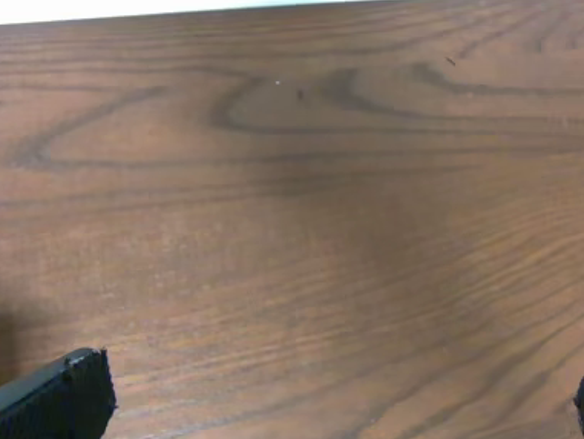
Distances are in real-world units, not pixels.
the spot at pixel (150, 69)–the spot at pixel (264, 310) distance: 20.2 cm
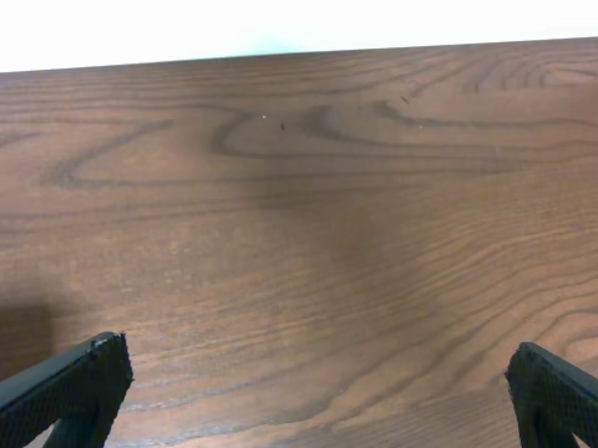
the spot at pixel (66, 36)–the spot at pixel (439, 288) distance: 39.1 cm
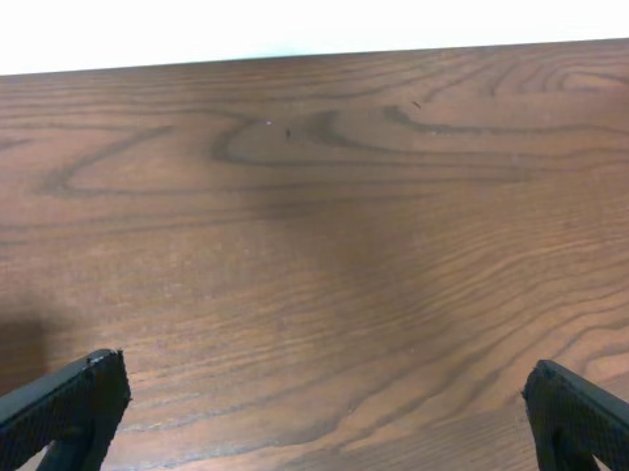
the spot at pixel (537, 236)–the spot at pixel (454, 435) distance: 20.0 cm
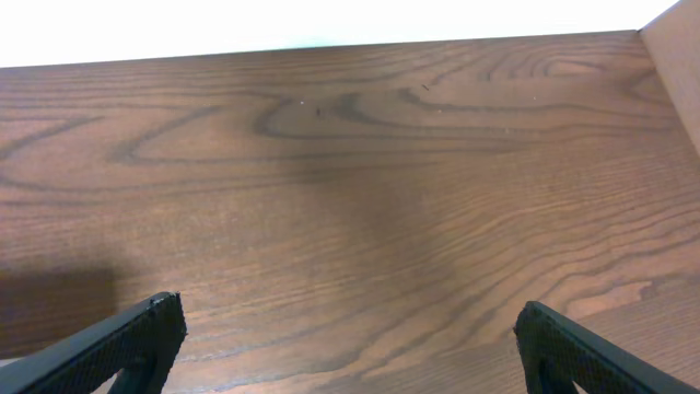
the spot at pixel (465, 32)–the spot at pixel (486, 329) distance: 35.4 cm
